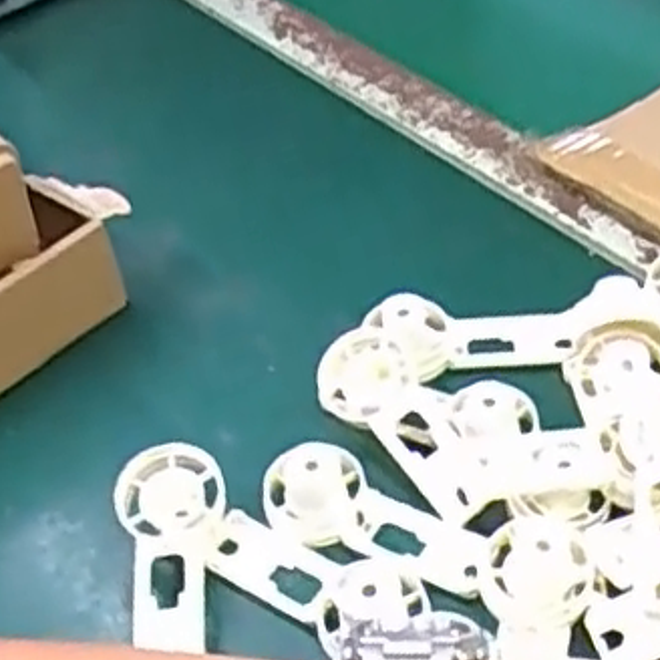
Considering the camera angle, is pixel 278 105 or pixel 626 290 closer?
pixel 626 290

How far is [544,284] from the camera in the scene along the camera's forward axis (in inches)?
22.00

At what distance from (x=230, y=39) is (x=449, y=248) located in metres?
0.222

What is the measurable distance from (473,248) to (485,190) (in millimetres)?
38

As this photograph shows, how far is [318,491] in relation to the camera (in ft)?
1.450

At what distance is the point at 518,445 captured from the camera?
0.437m

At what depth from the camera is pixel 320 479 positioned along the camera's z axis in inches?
17.41

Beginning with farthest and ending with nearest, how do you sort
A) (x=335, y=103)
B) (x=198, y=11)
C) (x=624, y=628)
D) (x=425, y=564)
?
(x=198, y=11) > (x=335, y=103) > (x=425, y=564) > (x=624, y=628)

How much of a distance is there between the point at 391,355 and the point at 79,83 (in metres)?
0.315

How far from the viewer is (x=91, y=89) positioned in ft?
2.272

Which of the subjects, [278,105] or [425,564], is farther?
[278,105]

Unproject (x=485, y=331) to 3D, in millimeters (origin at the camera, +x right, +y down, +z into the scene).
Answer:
(69, 0, 512)

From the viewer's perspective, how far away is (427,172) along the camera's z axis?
610 mm

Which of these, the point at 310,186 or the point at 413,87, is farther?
the point at 413,87

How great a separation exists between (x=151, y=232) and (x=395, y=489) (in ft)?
0.663

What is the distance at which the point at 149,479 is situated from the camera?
448mm

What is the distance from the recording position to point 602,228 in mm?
564

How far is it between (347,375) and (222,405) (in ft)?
0.194

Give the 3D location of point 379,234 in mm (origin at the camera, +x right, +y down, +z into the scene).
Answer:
(24, -47, 571)

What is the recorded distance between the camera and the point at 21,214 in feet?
1.645

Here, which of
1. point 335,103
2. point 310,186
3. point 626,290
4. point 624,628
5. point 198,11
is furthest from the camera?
point 198,11

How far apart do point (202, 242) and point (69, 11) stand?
26.3cm

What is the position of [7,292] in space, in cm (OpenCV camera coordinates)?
(-13.4, -1.6, 50.2)
